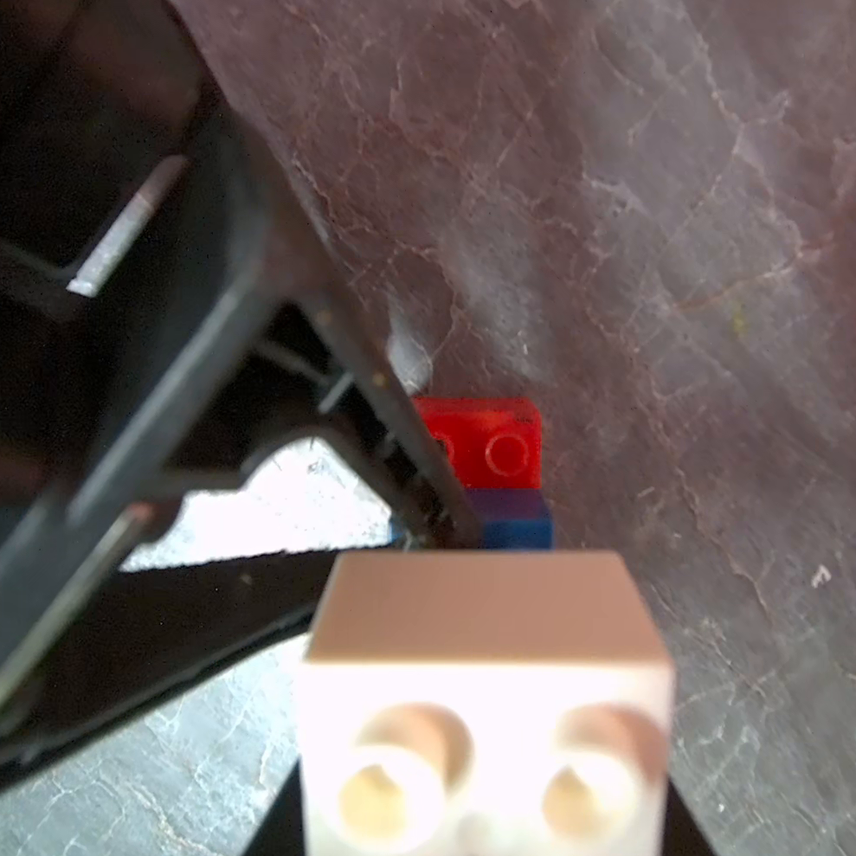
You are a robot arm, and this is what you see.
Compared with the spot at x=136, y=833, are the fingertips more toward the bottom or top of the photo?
top
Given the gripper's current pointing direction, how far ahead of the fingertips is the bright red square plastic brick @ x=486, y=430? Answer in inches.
1.8 in
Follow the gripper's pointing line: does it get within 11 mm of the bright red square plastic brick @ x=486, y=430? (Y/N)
N
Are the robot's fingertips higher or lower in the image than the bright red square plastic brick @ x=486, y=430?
lower
